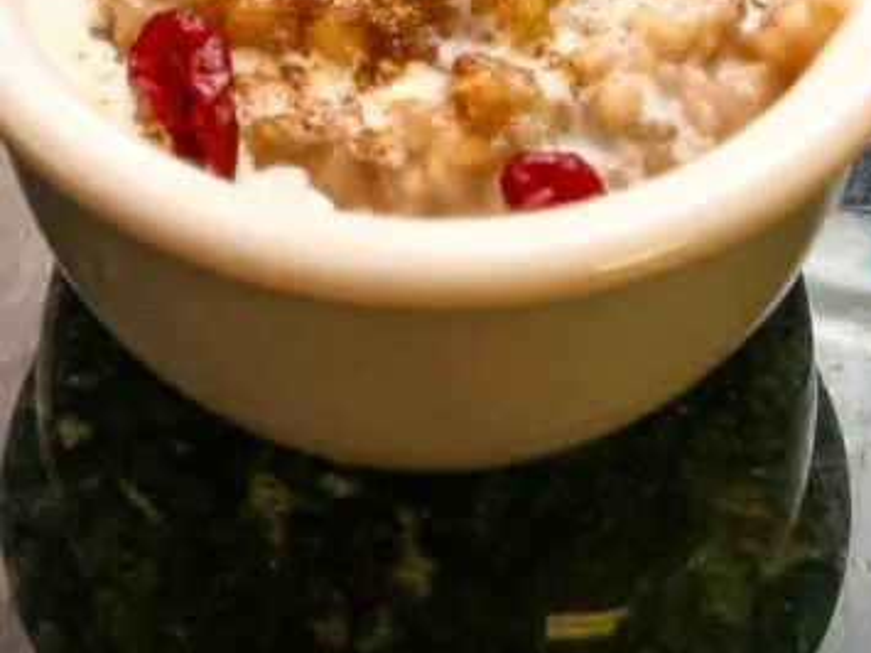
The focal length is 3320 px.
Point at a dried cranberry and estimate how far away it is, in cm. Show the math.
Position in the image: (187, 87)
Edge pixels: (160, 13), (224, 177)
Apparent span = √((224 - 160)² + (177 - 13)²) = 176 px
True span ≈ 1.6 cm
Depth = focal length × true span / apparent span = 3320 × 1.6 / 176 = 30.2 cm
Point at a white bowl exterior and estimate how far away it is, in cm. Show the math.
Position in the image: (420, 354)
Edge pixels: (82, 295), (737, 347)
Apparent span = √((737 - 82)² + (347 - 295)²) = 657 px
True span ≈ 5.7 cm
Depth = focal length × true span / apparent span = 3320 × 5.7 / 657 = 28.8 cm
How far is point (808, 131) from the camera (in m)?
0.285
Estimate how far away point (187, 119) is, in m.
0.299
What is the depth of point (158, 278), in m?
0.286
